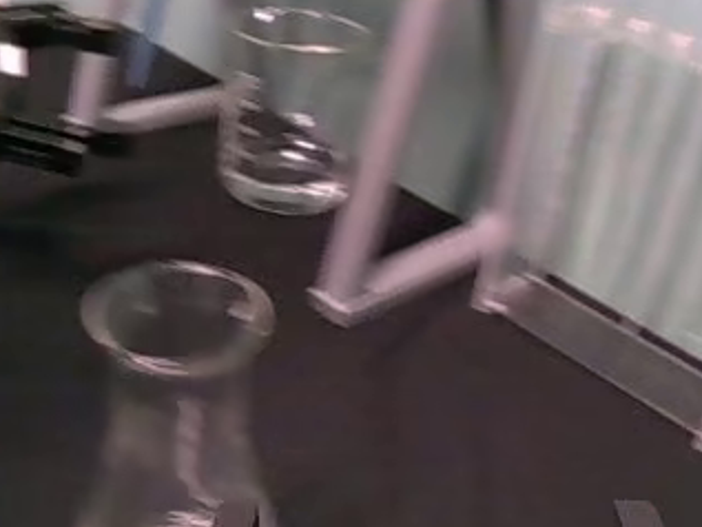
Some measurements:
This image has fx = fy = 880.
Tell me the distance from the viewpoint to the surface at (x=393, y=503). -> 14.8 in.
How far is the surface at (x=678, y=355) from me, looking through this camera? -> 19.6 in.
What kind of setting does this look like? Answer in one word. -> Laboratory
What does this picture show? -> A blurry view of clear glassware on a dark surface, with a pale angular frame standing near a glass container in the back.
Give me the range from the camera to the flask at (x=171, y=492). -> 10.0 in.
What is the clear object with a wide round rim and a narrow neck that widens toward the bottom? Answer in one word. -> Flask
